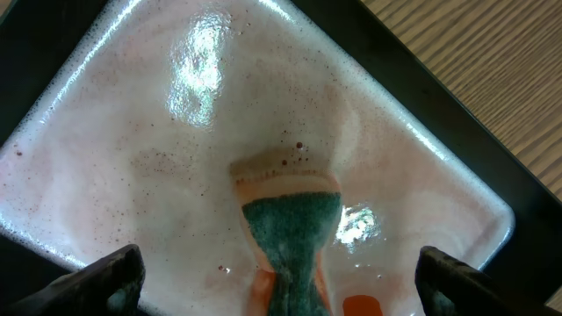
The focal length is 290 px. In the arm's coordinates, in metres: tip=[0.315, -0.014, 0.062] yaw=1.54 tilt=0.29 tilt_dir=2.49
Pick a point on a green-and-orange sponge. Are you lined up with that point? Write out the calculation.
Green-and-orange sponge: pixel (290, 219)
Spot straight below the gripper: (266, 223)
Gap right in the picture ≈ 0.010 m
Gap up in the picture ≈ 0.002 m
Picture right, in the arm's axes = (cos(yaw), sin(yaw)) = (cos(1.54), sin(1.54)) = (0.031, 1.000)
Picture up, in the arm's axes = (-sin(yaw), cos(yaw)) = (-1.000, 0.031)
Move = gap right × picture right + gap up × picture up = 0.010 × (0.031, 1.000) + 0.002 × (-1.000, 0.031) = (-0.002, 0.010) m
Goal = tip + move = (0.315, -0.014) + (-0.002, 0.010) = (0.313, -0.004) m
Distance to move = √((-0.002)² + 0.010²) = 0.010 m
Lined up (within 0.02 m)? 0.010 < 0.02, so yes
